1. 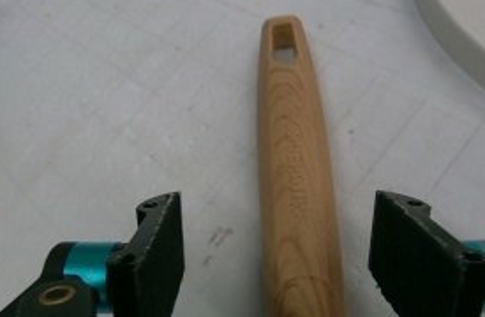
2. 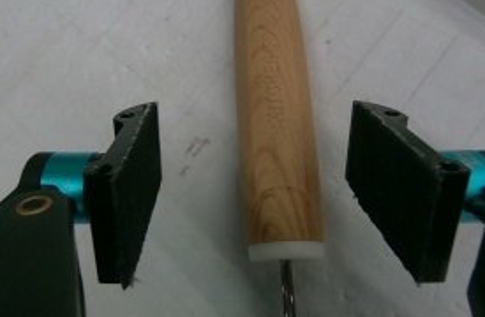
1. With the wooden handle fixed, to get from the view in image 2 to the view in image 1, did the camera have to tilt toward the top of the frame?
yes
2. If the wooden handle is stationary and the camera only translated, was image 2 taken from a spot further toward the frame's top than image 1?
no
